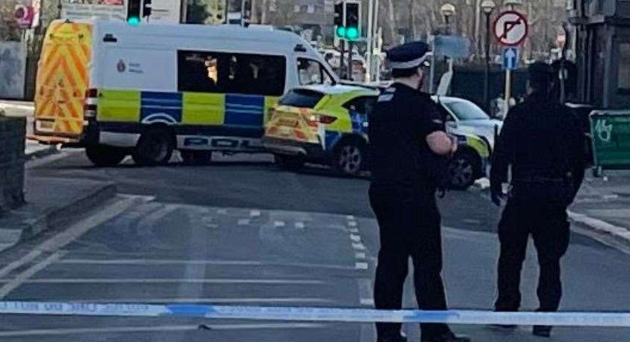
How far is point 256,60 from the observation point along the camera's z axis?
114 feet

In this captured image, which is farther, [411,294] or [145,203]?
[145,203]

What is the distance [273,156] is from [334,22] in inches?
578

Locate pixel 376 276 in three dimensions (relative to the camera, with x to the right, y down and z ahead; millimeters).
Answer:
(374, 642, 11601)

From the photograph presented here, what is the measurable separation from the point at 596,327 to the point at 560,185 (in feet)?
3.65

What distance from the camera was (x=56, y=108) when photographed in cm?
3372

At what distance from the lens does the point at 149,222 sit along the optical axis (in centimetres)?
2156

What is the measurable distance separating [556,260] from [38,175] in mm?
17042

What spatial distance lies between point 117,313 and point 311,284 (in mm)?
5377

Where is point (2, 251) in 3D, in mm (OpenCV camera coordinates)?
(-2730, 704, 16611)

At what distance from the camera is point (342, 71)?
55.2m

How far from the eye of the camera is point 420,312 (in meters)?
10.5

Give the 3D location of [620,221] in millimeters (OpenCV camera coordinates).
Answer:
(4139, 679, 25732)

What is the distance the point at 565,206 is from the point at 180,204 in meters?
13.0

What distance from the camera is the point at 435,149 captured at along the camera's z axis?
1124cm

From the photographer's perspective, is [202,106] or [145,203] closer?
[145,203]

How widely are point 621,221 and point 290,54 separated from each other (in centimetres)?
1050

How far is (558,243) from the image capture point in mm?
12452

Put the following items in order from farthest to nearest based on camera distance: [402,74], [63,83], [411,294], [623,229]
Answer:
[63,83] → [623,229] → [411,294] → [402,74]

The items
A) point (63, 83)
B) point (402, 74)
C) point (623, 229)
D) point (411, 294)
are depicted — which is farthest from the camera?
point (63, 83)

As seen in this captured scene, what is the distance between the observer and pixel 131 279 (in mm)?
15039

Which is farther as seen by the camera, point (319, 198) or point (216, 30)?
point (216, 30)

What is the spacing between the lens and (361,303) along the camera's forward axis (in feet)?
45.6
